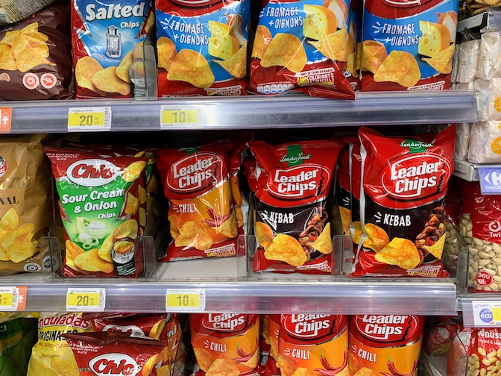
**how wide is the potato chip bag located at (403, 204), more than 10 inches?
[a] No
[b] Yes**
a

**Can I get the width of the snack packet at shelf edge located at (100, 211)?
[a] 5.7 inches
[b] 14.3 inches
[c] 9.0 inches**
a

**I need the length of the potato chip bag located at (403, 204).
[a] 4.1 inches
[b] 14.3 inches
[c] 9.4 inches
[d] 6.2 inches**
c

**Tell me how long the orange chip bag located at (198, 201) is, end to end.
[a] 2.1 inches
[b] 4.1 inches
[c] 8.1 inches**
c

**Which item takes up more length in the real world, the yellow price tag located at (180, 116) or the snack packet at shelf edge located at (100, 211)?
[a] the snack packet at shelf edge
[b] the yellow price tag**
a

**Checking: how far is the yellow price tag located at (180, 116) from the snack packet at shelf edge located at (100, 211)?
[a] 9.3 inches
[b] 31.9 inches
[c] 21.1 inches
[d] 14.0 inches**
a

